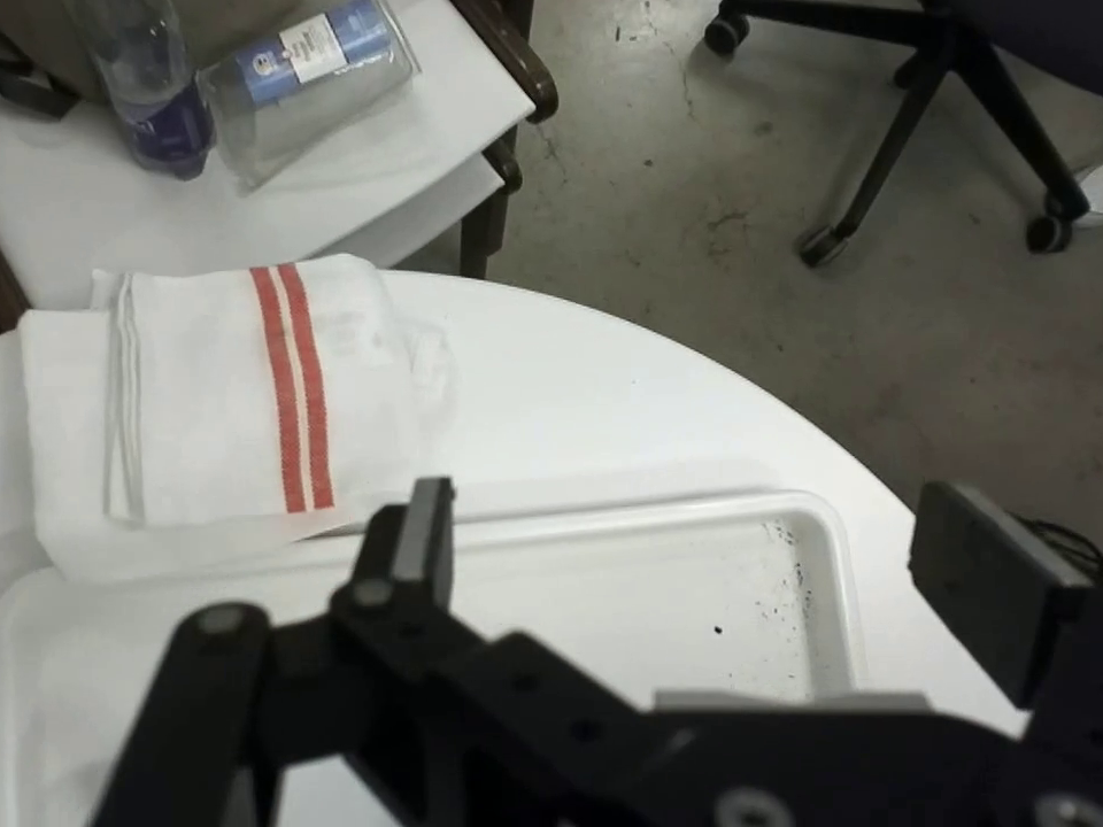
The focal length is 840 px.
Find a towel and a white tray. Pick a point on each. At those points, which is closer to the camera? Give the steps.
Towel: at (241, 397), depth: about 43.0 cm
White tray: at (686, 593), depth: about 48.8 cm
Depths: 43.0 < 48.8
Closer: towel
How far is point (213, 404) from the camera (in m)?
0.43
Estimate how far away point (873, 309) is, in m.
1.46
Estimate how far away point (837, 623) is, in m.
0.48
